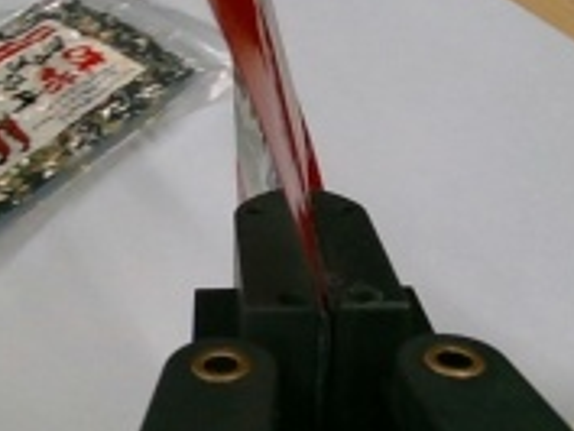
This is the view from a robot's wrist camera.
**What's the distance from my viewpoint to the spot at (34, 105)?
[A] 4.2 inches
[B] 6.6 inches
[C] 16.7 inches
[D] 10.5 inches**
[C]

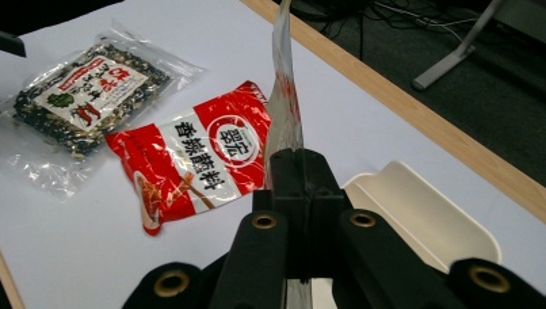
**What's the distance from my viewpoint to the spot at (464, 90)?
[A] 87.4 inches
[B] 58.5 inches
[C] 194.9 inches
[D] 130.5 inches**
[B]

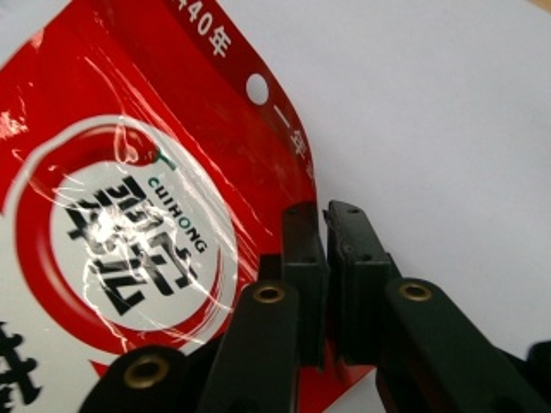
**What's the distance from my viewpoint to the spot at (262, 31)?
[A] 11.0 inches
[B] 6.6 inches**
[B]

